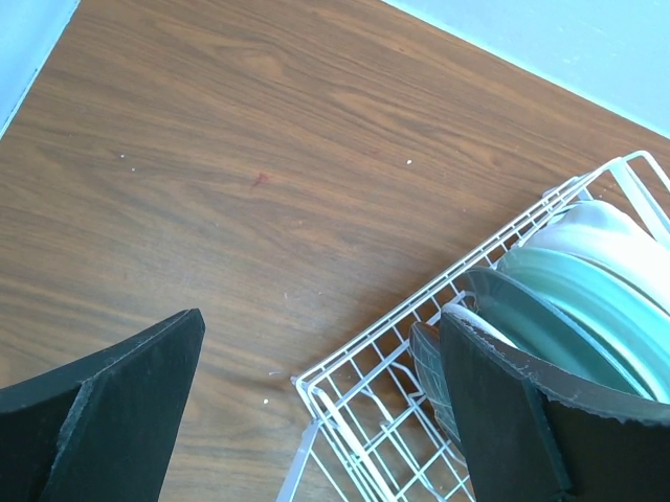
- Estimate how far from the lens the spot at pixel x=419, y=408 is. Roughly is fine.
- 42 centimetres
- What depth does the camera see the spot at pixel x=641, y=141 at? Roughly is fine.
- 60 centimetres
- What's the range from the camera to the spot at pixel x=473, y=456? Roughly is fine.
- 11 centimetres
